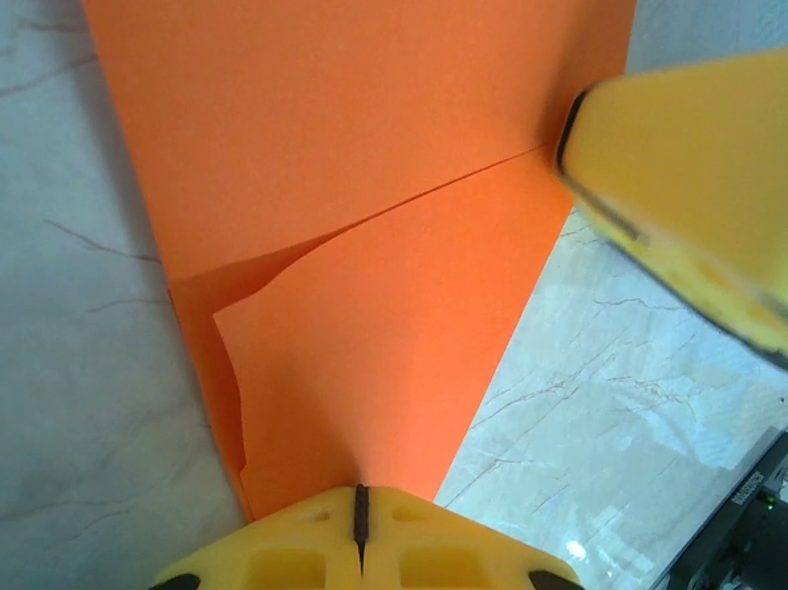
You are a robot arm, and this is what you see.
the orange sheet at pixel x=285, y=122 up/down offset (gripper frame)	up by 6.6cm
the orange sheet at pixel x=285, y=122 camera depth	6.2cm
the orange sheet at pixel x=285, y=122 left-right offset	left by 0.9cm
